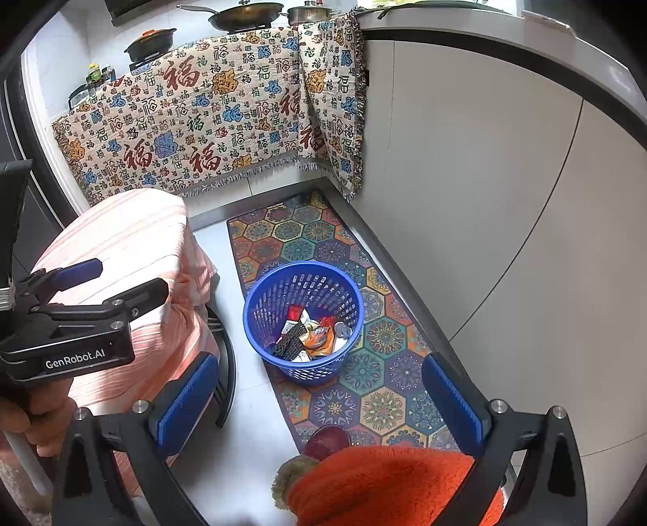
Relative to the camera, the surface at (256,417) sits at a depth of 60.0 centimeters.
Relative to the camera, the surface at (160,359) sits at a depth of 29.0 centimeters.
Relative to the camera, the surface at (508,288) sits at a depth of 35.7 centimeters.
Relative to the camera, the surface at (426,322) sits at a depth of 70.3 centimeters.
